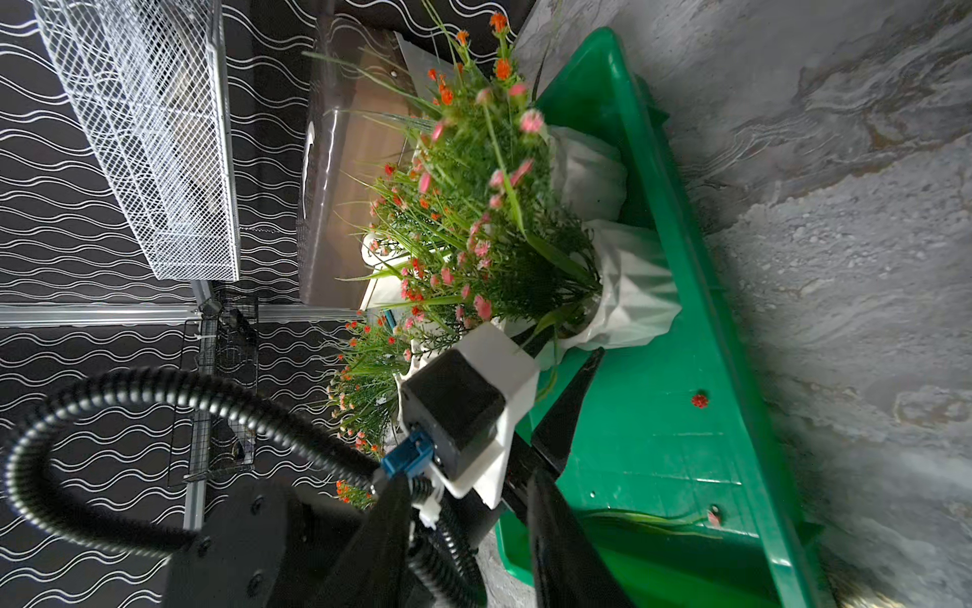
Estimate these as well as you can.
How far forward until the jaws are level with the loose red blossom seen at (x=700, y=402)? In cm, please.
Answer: about 11.5cm
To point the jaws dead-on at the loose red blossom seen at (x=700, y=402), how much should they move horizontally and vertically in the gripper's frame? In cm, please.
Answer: right: 15.3cm / down: 7.3cm
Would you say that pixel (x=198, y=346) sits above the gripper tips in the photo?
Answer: yes
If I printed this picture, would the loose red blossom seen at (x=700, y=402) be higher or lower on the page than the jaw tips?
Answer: higher
